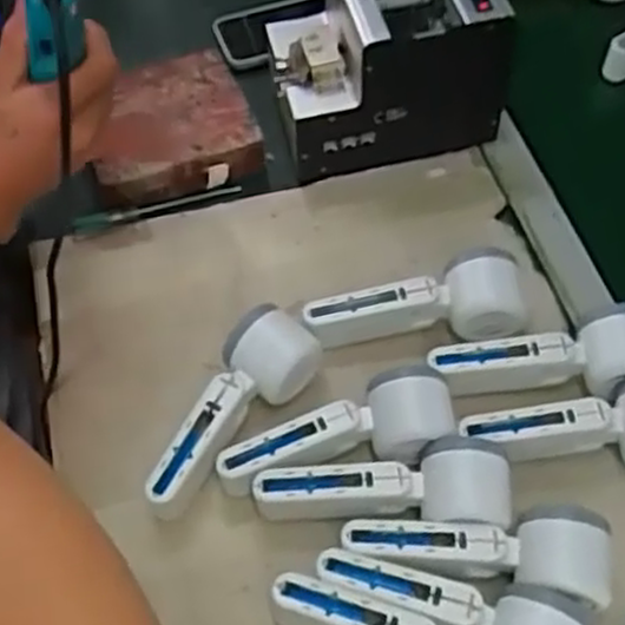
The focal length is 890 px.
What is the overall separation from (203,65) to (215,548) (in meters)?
0.41

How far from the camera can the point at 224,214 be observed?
2.439 ft

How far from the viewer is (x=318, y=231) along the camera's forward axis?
2.387ft

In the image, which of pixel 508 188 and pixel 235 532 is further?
pixel 508 188

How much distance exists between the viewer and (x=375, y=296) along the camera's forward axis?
659 millimetres

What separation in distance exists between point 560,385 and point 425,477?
132 millimetres

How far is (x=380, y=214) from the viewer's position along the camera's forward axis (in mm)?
741

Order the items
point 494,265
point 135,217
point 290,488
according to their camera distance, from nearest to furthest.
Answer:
point 290,488
point 494,265
point 135,217

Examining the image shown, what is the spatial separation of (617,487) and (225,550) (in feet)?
0.88

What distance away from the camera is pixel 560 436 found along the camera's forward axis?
0.60 m

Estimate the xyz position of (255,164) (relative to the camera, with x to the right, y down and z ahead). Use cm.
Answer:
(-5.0, -12.9, 77.1)

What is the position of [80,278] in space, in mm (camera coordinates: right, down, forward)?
(-188, -27, 716)

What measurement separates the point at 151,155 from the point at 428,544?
1.303ft

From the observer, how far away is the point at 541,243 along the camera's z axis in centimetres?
76.4

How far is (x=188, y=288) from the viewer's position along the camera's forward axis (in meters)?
0.71

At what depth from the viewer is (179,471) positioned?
0.59 metres

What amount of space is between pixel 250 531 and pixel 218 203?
0.937 feet

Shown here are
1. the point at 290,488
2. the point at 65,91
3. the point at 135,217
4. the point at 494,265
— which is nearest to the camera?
the point at 65,91

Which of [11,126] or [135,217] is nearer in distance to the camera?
[11,126]

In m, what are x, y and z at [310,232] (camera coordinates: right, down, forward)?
(-0.001, -0.066, 0.728)

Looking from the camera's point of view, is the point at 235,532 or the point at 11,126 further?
the point at 235,532

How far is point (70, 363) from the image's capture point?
672 millimetres

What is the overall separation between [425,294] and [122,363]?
237 mm
